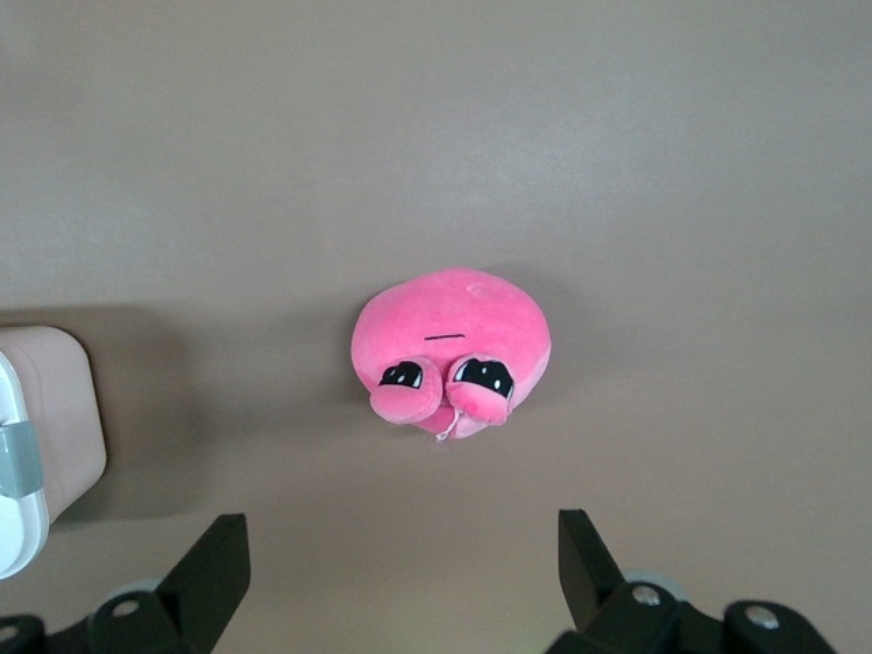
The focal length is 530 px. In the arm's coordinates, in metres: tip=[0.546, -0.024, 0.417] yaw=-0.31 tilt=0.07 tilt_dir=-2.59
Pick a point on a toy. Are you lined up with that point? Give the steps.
Toy: pixel (453, 344)
Spot straight below the gripper: (439, 342)
Error right in the image ≈ 0.011 m
Error up in the image ≈ -0.002 m
Image right, in the arm's axes = (cos(yaw), sin(yaw)) = (cos(-0.31), sin(-0.31)) = (0.952, -0.305)
Image up, in the arm's axes = (-sin(yaw), cos(yaw)) = (0.305, 0.952)
Move = error right × image right + error up × image up = 0.011 × (0.952, -0.305) + (-0.002) × (0.305, 0.952) = (0.010, -0.005) m
Target = tip + move = (0.546, -0.024) + (0.010, -0.005) = (0.556, -0.029) m
Length of the move = √(0.010² + (-0.005)²) = 0.011 m
Lined up (within 0.02 m)? 0.011 < 0.02, so yes
